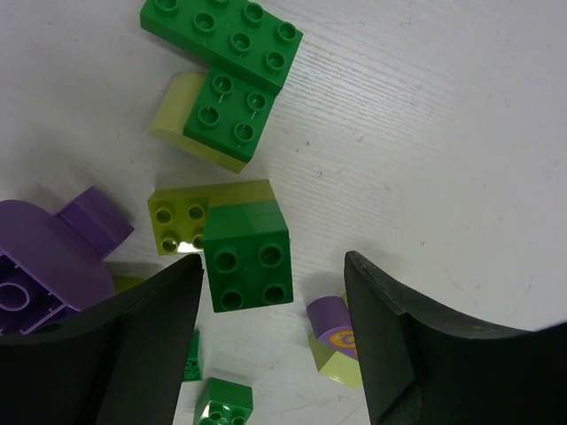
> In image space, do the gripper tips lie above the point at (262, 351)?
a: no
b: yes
b: yes
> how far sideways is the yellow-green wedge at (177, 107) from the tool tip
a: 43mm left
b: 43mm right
a: 43mm left
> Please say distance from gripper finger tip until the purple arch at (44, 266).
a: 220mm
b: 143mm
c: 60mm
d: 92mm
d: 92mm
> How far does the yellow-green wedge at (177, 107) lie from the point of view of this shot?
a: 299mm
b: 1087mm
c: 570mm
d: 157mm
d: 157mm
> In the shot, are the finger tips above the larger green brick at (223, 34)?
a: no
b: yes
a: no
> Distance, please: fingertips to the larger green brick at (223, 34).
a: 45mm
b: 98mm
b: 98mm
